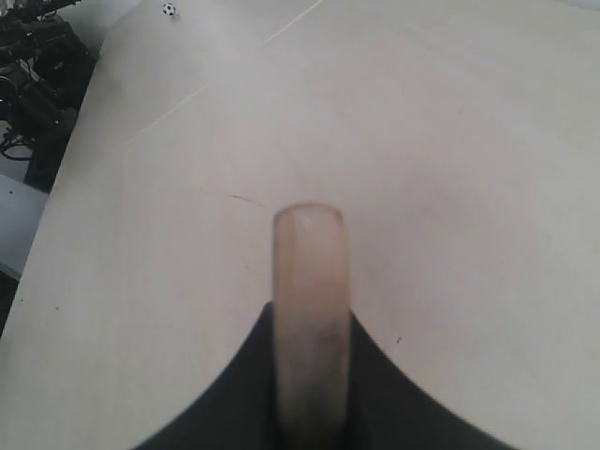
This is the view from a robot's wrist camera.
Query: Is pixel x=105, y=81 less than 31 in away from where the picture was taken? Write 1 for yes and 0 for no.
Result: 0
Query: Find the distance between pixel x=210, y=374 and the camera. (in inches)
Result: It's about 13.6 in away.
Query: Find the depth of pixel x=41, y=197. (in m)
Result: The camera is 1.352 m from pixel x=41, y=197.
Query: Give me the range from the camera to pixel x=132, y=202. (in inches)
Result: Roughly 24.6 in from the viewpoint.
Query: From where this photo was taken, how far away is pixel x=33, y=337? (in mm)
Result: Estimated at 529 mm.
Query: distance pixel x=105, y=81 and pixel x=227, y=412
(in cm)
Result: Roughly 130.9 cm in a straight line.
